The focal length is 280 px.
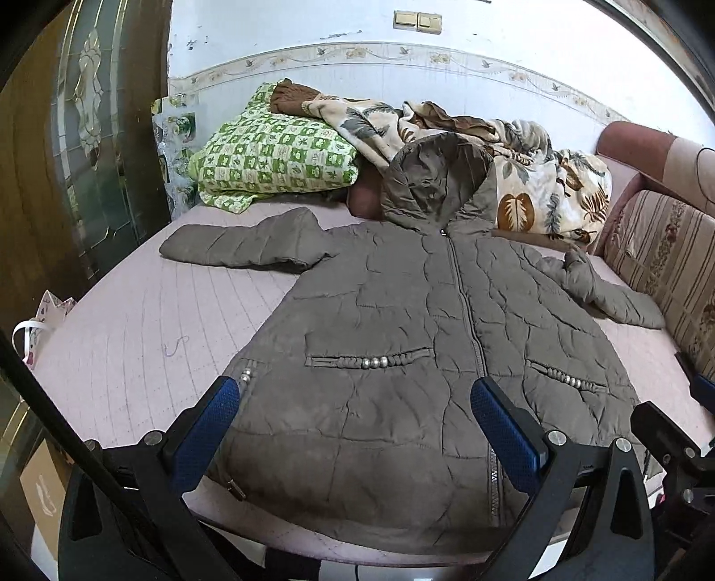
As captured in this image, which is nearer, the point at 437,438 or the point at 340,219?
the point at 437,438

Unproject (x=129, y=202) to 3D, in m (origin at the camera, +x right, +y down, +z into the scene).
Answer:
(-0.908, -0.383, 0.770)

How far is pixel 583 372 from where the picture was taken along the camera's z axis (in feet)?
0.851

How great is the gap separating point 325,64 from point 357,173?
21.30 inches

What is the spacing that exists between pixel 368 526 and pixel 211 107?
4.498ft

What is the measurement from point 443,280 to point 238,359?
325 mm

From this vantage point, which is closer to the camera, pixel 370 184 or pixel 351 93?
pixel 370 184

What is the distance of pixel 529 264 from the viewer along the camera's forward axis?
49.7cm

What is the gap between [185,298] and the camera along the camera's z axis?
400mm

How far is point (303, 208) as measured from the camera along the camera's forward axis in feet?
1.794

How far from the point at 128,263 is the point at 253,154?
43.5 centimetres

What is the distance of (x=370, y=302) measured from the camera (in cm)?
36.6

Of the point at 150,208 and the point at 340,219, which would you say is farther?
the point at 150,208

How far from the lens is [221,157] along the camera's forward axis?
64.8 cm

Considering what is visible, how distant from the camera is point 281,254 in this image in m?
0.440

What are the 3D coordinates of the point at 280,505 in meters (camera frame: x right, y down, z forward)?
(-0.062, 0.168, 0.171)

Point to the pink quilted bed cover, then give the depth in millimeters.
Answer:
(133,340), 313 millimeters

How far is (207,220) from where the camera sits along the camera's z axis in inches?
26.40
